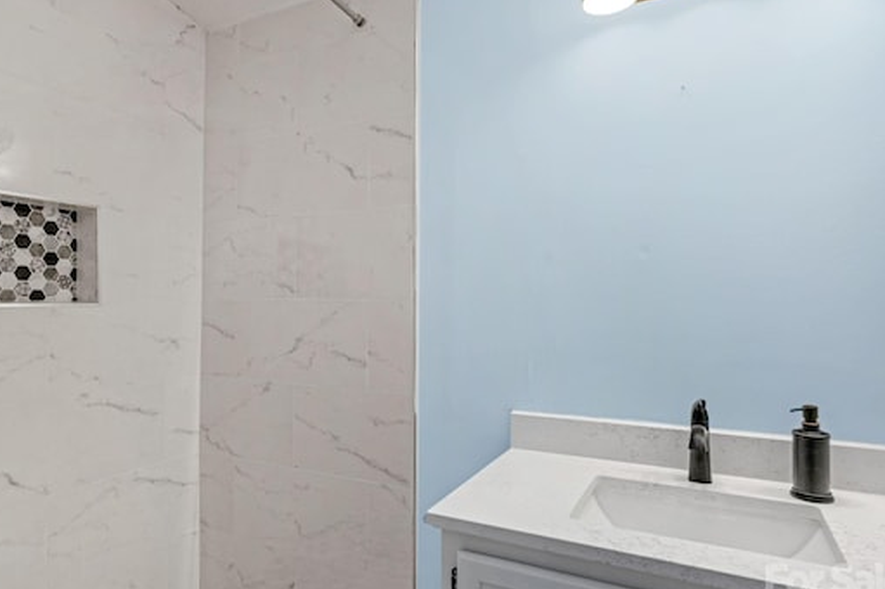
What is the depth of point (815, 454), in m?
1.199
